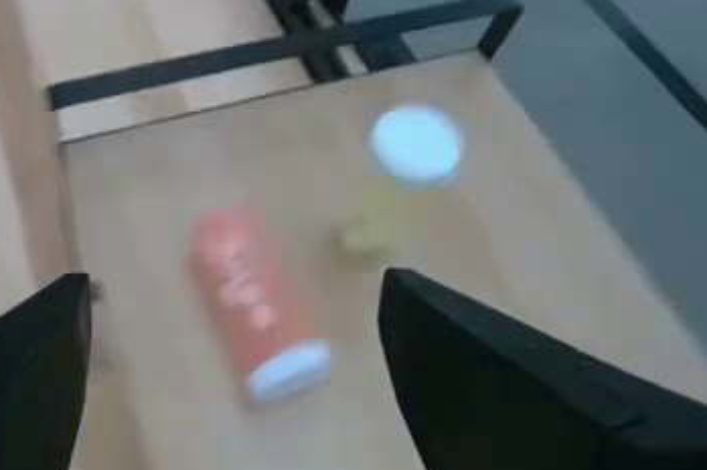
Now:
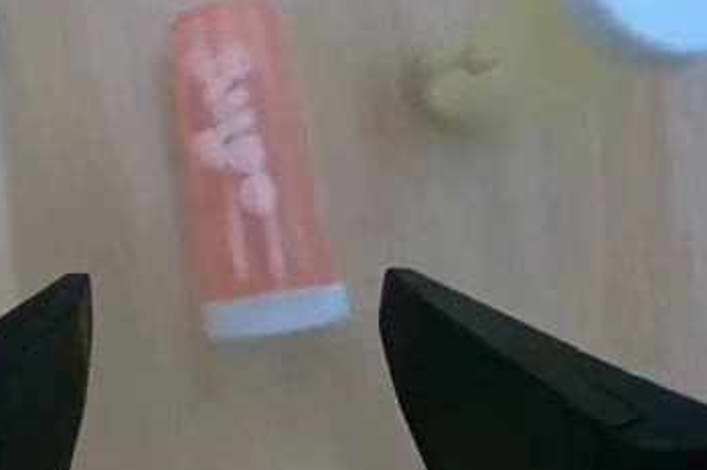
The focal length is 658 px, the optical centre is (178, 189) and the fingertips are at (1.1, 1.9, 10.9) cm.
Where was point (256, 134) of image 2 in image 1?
[254, 282]
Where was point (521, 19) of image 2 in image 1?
[370, 190]
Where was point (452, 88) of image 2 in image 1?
[354, 235]
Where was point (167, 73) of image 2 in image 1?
[194, 259]
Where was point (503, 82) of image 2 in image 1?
[376, 225]
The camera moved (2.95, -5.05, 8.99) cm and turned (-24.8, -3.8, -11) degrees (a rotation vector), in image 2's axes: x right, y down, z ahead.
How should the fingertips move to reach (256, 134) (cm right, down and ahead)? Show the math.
In image 1: (254, 282)
Lens distortion: small
Without the rotation = (254, 282) rotated by (24.8, 3.8, 11) degrees = (310, 10)
Shift in y = 10 - 134 = -124 px
Pixels from centre = 10 - 189 = -179 px
Depth = (focal length * move down - pixels from centre * move ahead) / shift = (658 * (-5.05) - (-179) * 8.99) / (-124) = (-3322.9 - (-1609.21)) / (-124) = -1713.69 / (-124) = 13.8 cm
Right of the camera = (x - centre x) * depth / focal length = (256 - 178) * 13.8 / 658 = 1.6 cm
Down from the camera = (y - centre y) * depth / focal length = (134 - 189) * 13.8 / 658 = -1.2 cm
From the fingertips = (right, down, depth) - fingertips = (1.6, -1.2, 13.8) - (1.1, 1.9, 10.9) = (0.5, -3.1, 2.9) cm
Between the fingers? no
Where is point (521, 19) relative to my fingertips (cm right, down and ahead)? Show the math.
In image 1: (370, 190)
Lens distortion: small
Without the rotation = (370, 190) rotated by (24.8, 3.8, 11) degrees = (463, -68)
Shift in y = -68 - 19 = -87 px
Pixels from centre = -68 - 189 = -257 px
Depth = (focal length * move down - pixels from centre * move ahead) / shift = (658 * (-5.05) - (-257) * 8.99) / (-87) = (-3322.9 - (-2310.43)) / (-87) = -1012.47 / (-87) = 11.6 cm
Right of the camera = (x - centre x) * depth / focal length = (521 - 178) * 11.6 / 658 = 6.0 cm
Down from the camera = (y - centre y) * depth / focal length = (19 - 189) * 11.6 / 658 = -3.0 cm
From the fingertips = (right, down, depth) - fingertips = (6.0, -3.0, 11.6) - (1.1, 1.9, 10.9) = (4.9, -4.9, 0.7) cm
Between the fingers? no
